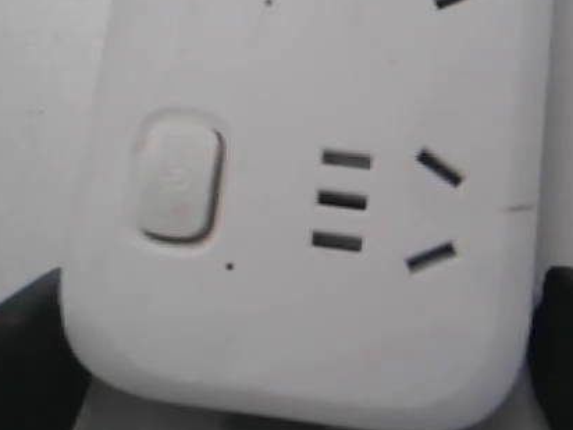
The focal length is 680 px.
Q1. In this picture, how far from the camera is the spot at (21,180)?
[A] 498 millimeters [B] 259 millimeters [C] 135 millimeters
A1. [C] 135 millimeters

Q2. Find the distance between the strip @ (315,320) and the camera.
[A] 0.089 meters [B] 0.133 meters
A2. [A] 0.089 meters

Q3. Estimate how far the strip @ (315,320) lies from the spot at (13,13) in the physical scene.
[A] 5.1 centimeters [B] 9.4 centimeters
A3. [B] 9.4 centimeters

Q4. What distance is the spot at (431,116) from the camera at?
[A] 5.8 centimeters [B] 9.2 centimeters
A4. [B] 9.2 centimeters

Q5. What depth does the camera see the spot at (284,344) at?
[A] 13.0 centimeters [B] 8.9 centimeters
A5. [B] 8.9 centimeters

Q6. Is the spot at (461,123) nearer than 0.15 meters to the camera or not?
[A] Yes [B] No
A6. [A] Yes

